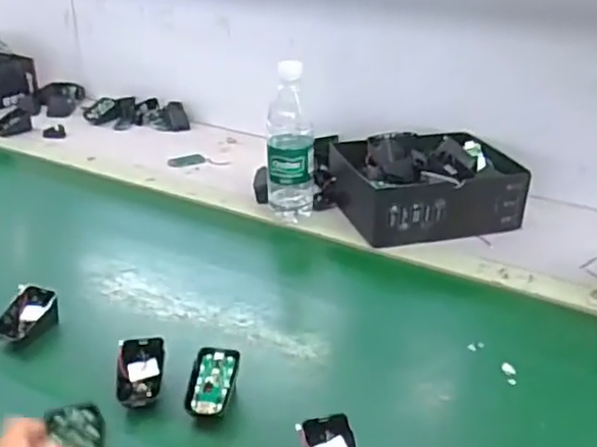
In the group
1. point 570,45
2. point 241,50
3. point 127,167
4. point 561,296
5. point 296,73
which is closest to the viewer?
point 561,296

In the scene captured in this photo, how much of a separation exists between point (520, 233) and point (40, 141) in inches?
34.59

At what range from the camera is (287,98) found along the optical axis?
2.739 ft

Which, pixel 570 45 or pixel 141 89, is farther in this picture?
pixel 141 89

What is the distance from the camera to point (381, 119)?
1137mm

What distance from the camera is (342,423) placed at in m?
0.540

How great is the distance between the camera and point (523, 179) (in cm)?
85.9

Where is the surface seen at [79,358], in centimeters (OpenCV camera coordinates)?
(-23.4, 14.5, 66.6)

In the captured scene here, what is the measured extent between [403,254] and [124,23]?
83.6cm

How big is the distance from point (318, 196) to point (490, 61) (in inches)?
14.48

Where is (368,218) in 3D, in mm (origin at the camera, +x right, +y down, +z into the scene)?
(96, -6, 839)

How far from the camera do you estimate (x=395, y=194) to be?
0.812 metres

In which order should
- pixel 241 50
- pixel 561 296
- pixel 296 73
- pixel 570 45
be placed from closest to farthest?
pixel 561 296 < pixel 296 73 < pixel 570 45 < pixel 241 50

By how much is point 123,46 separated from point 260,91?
1.120ft

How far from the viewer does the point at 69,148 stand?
1.155 m

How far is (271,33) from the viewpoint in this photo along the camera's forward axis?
45.13 inches

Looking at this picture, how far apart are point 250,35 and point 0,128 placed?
51.0 cm

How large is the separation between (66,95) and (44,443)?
3.491ft

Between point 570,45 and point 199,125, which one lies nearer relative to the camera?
point 570,45

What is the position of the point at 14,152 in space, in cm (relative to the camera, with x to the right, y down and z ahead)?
(-52.3, -13.1, 115.5)

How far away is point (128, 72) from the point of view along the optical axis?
133.2 cm

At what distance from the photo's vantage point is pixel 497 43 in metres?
0.987

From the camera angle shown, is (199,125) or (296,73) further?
(199,125)
